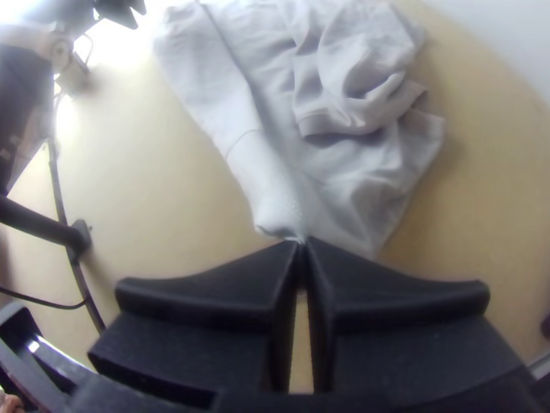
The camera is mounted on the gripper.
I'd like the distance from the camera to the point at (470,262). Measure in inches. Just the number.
8.7
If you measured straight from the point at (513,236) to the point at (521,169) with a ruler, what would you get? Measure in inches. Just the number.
4.1
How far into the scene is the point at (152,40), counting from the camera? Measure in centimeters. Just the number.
38.7
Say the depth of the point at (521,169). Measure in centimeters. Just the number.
23.8
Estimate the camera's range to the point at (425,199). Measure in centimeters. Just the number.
24.9
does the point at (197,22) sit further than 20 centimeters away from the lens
Yes.
